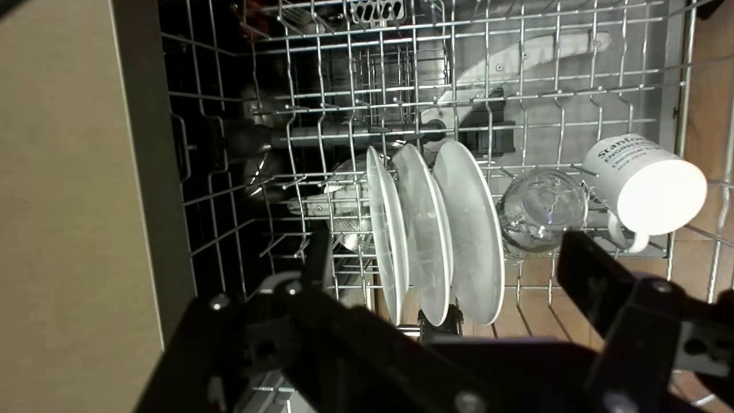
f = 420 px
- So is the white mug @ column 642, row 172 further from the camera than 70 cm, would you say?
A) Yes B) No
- B) No
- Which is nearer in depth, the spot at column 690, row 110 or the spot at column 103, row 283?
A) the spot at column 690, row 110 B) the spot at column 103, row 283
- B) the spot at column 103, row 283
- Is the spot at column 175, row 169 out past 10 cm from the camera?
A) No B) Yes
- B) Yes
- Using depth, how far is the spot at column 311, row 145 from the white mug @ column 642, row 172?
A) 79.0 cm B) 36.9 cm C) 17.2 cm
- B) 36.9 cm
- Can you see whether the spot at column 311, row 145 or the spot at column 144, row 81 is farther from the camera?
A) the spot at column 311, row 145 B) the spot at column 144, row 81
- A) the spot at column 311, row 145
